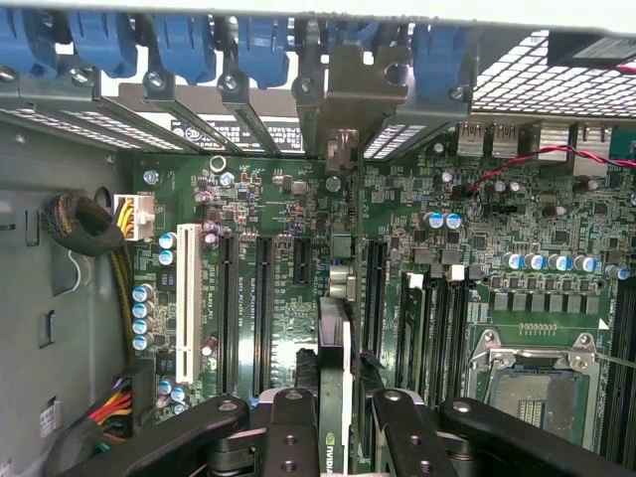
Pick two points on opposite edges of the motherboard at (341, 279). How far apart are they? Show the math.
Actual span: about 27.6 cm
Edges: (135, 265), (619, 298)
Span in the image = sqrt((619 - 135)^2 + (298 - 265)^2) = 485 px
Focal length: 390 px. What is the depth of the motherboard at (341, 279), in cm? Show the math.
Distance = focal length * actual span / span in the image = 390 * 27.6 / 485 = 22.2 cm
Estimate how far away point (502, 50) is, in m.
0.109
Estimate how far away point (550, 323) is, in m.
0.222
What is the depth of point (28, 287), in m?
0.151
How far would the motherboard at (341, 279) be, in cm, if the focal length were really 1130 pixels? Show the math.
Distance = focal length * actual span / span in the image = 1130 * 27.6 / 485 = 64.3 cm
